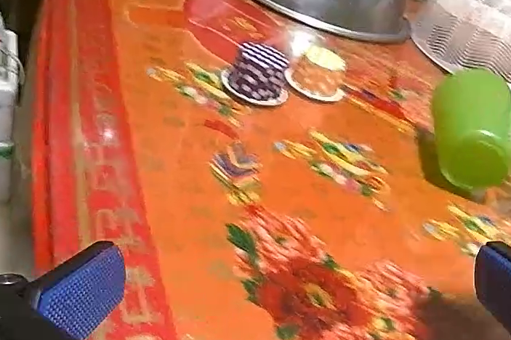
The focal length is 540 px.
### If the photo were a map with north at the top, would the green cup seen at (470,142) be north of the purple dotted paper cup seen at (259,73)?
No

### Name the side of the green cup seen at (470,142) where the purple dotted paper cup seen at (259,73) isn't, left or right.
Right

### For someone standing across from the camera and looking straight back at it, is the green cup seen at (470,142) to the left or right of the purple dotted paper cup seen at (259,73)?
Left

